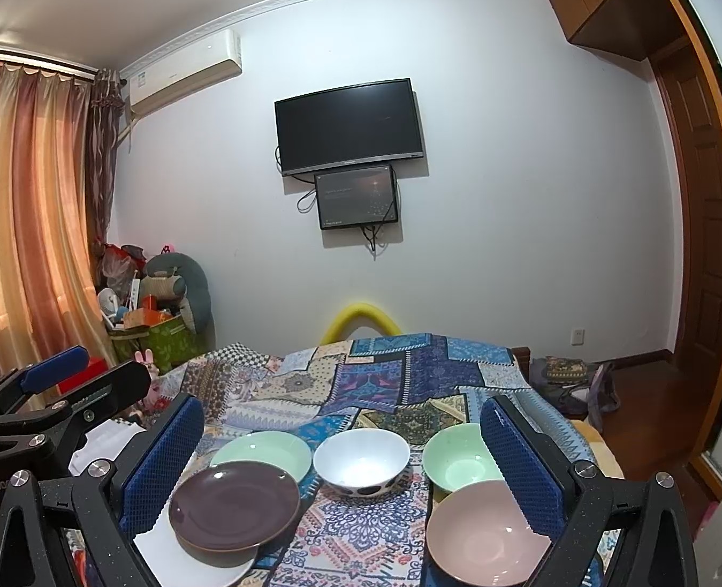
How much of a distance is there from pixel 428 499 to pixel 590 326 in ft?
5.756

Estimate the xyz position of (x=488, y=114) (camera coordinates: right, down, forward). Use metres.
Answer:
(0.681, -0.944, 1.470)

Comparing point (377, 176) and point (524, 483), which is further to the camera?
point (377, 176)

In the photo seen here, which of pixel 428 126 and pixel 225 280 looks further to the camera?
pixel 225 280

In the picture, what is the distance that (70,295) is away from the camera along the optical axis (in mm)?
1332

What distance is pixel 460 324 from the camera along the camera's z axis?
171.7 cm

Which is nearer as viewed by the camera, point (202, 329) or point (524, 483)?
point (524, 483)

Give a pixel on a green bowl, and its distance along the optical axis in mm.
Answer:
(458, 458), 466 mm

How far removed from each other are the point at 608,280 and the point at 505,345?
76.3cm

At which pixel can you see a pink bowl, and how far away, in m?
[483,532], 0.305 m

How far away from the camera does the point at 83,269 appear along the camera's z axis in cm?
144.3

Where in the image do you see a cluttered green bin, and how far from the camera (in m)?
(157, 337), 1.476 m

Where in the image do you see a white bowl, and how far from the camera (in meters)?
(361,460), 0.492 meters

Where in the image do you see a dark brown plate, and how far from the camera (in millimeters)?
[235,503], 391 millimeters

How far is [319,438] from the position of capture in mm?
579

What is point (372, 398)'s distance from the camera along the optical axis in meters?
0.777

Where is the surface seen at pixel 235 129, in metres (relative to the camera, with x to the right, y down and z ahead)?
(-0.717, -0.965, 1.664)

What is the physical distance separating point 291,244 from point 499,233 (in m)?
1.106

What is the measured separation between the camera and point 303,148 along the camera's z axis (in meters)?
1.573

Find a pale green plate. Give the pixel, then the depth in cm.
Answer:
[264,449], 55.8 cm

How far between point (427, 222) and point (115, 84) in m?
2.406

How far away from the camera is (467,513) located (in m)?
0.322

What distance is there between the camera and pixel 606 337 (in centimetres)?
160.5
